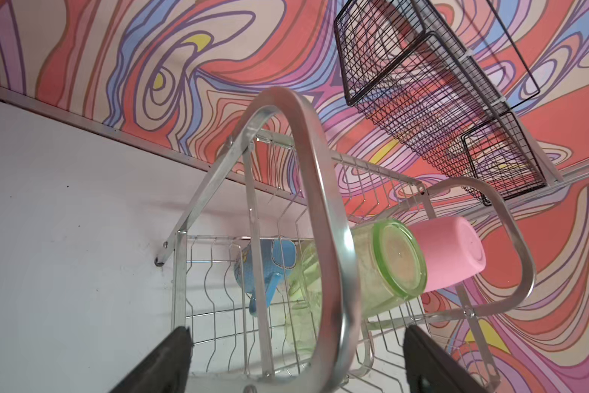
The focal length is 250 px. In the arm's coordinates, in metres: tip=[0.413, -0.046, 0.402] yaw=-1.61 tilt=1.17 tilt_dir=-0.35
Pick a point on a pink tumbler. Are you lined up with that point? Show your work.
Pink tumbler: pixel (447, 238)
Spot straight below the gripper: (128, 376)
Offset right in the image ≈ 0.206 m
Offset up in the image ≈ 0.104 m
Image right, in the arm's axes = (cos(yaw), sin(yaw)) = (cos(-1.61), sin(-1.61)) = (-0.039, -0.999)
Image up, in the arm's axes = (-sin(yaw), cos(yaw)) = (0.999, -0.039)
Move = offset right × image right + offset up × image up = 0.206 × (-0.039, -0.999) + 0.104 × (0.999, -0.039) = (0.096, -0.210) m
New position = tip + move = (0.413, -0.046) + (0.096, -0.210) = (0.509, -0.256) m
Distance to move = √(0.096² + (-0.210)²) = 0.231 m
Lined up (within 0.02 m)? 0.231 ≥ 0.02, so no
